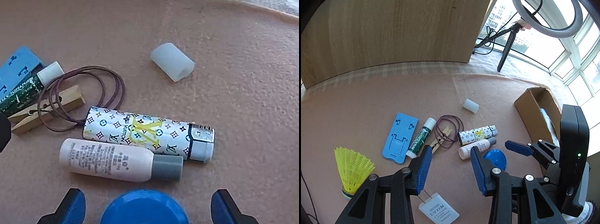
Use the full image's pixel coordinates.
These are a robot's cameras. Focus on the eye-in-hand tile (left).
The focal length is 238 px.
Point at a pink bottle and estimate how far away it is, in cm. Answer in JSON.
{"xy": [115, 161], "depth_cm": 12.9}
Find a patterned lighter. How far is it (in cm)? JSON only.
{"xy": [146, 136], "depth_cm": 14.2}
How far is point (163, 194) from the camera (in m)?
0.127
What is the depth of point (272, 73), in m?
0.168
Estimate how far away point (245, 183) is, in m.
0.137
